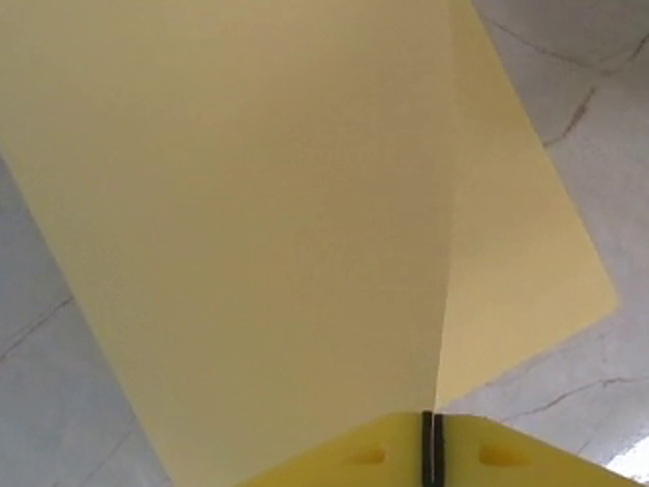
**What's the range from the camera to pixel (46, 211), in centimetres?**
15.6 centimeters

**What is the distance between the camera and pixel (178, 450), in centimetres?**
15.8 centimeters

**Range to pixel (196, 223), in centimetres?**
15.7 centimeters

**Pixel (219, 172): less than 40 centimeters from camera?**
yes

